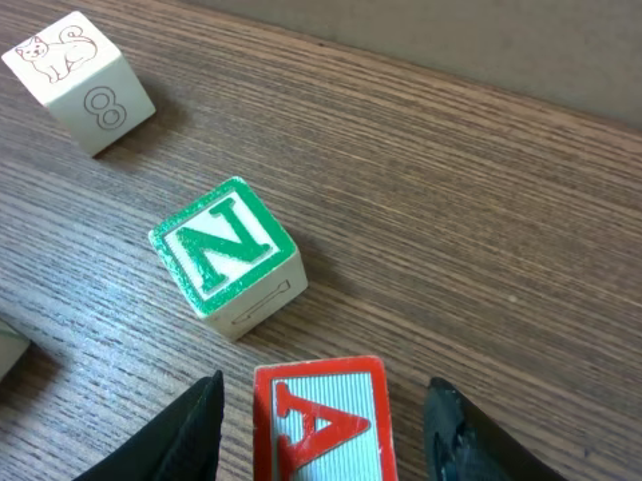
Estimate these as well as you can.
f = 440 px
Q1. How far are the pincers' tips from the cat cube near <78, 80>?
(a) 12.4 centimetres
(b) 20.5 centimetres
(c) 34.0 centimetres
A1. (a) 12.4 centimetres

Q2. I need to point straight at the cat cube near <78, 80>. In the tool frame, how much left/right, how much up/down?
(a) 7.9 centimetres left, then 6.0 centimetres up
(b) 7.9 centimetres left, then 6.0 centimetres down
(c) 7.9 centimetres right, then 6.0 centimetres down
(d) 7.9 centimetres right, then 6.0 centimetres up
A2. (a) 7.9 centimetres left, then 6.0 centimetres up

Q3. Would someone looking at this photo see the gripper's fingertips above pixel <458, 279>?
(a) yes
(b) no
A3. (b) no

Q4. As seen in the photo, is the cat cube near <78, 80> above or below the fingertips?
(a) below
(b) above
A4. (b) above

